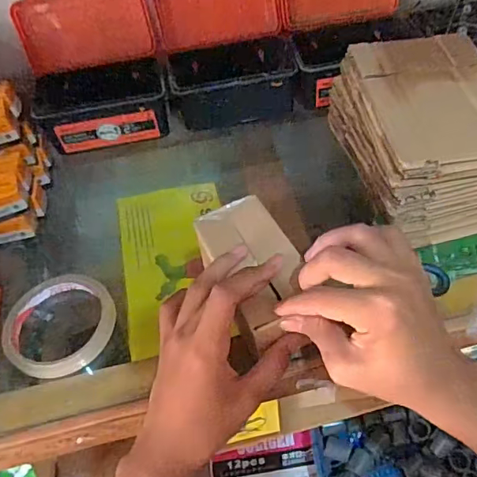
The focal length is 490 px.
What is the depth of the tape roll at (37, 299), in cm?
42.6
